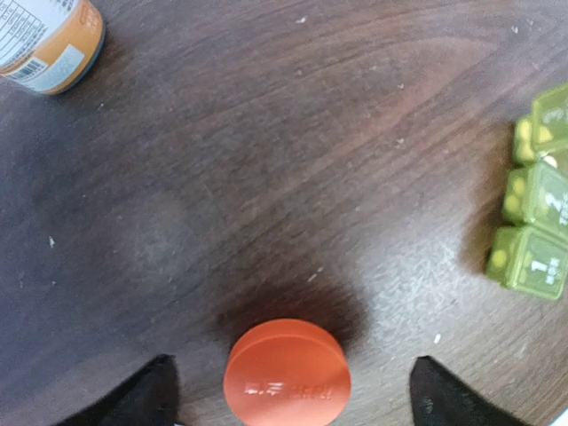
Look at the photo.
Along the camera's viewing axis, the spot at (146, 330) is 12.0 centimeters out.
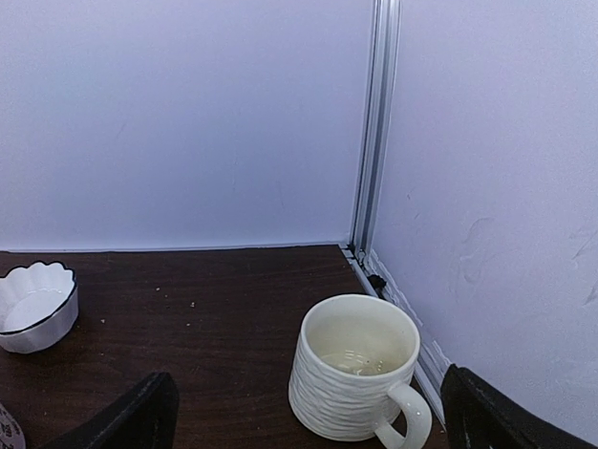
Along the camera's viewing axis, the spot at (442, 126) is 33.6 centimeters out.
